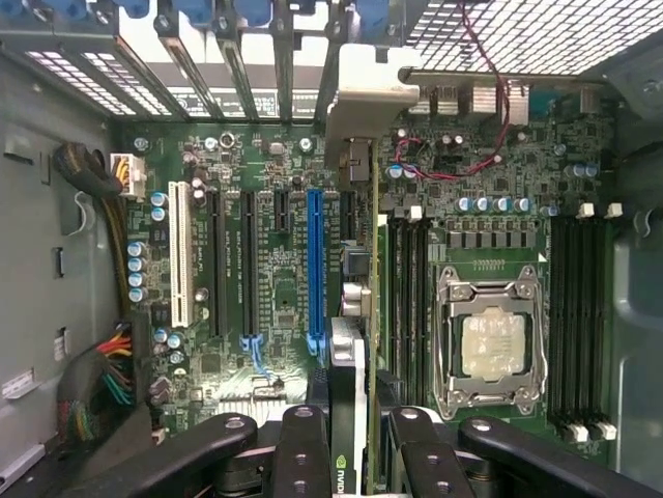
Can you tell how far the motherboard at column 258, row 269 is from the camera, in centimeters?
25.5 cm.
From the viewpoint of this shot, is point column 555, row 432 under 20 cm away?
No.
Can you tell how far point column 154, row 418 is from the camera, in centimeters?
25.2 cm.
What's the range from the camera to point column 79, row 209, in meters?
0.208 m.
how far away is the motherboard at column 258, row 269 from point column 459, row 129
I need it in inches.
6.1 in.
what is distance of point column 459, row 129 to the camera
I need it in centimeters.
26.0 cm.
